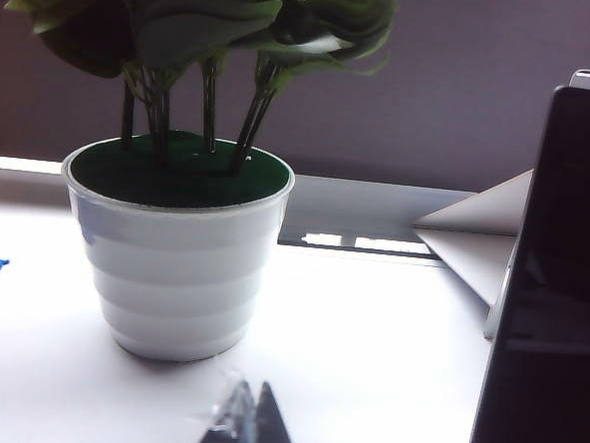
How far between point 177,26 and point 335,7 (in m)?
0.08

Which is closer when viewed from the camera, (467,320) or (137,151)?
(137,151)

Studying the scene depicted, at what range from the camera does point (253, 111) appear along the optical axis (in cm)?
30.5

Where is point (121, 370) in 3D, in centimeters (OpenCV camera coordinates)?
(-12.3, 10.6, 32.3)

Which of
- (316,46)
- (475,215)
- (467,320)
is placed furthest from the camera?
(475,215)

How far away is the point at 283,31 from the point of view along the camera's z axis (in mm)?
233

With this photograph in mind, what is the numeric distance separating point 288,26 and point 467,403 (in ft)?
0.92

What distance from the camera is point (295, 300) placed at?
0.42 m

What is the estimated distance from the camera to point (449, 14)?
1.750 feet

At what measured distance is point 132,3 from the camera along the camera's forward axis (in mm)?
232

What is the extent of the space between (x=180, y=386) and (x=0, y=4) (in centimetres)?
50.3

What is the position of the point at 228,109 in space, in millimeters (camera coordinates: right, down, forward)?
(-87, -148, 595)

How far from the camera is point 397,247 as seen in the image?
1.787 ft

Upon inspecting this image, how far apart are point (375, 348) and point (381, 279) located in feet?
0.37

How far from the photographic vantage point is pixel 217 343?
0.34 metres

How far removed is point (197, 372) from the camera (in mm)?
328

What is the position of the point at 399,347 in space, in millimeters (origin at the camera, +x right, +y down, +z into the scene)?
(86, 104, 375)

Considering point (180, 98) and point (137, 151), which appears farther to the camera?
point (180, 98)

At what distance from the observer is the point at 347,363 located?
35.1cm

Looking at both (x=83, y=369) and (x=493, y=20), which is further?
(x=493, y=20)

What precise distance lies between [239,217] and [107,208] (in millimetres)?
77

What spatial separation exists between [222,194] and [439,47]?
37.5cm

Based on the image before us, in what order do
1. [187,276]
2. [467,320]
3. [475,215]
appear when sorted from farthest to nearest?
[475,215] → [467,320] → [187,276]
